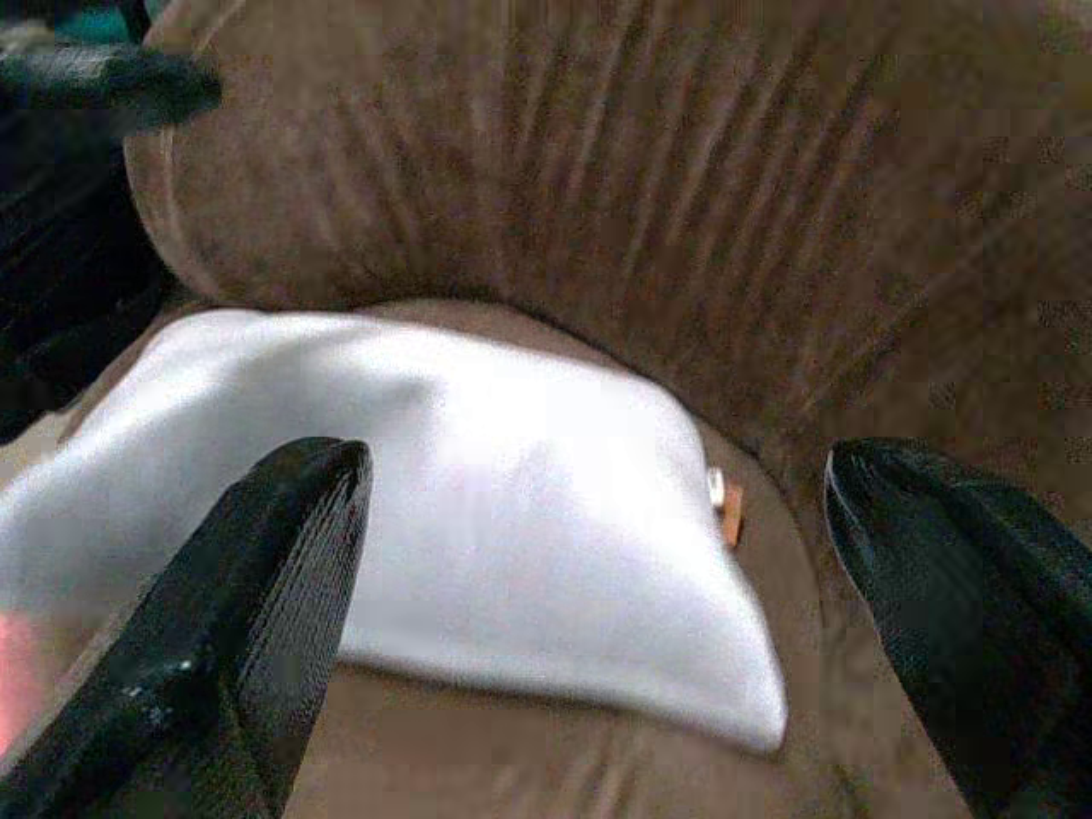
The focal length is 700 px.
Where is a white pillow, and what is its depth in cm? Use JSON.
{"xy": [543, 553], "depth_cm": 37.2}
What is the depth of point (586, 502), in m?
0.391
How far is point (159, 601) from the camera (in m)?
0.062
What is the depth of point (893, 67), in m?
0.441
